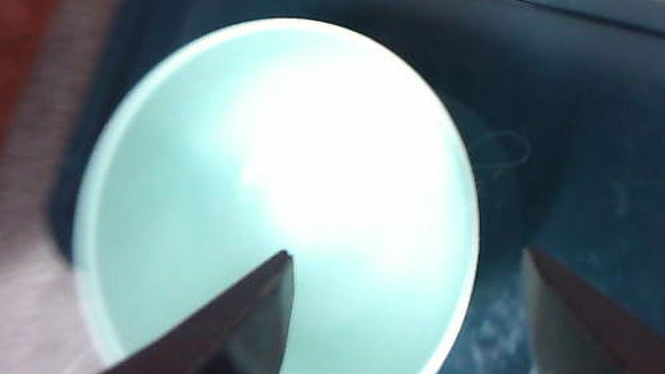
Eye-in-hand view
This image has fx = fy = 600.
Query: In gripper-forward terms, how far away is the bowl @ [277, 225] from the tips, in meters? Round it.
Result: approximately 0.09 meters
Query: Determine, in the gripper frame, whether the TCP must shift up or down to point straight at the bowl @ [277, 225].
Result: down
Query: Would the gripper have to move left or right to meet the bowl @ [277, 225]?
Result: left
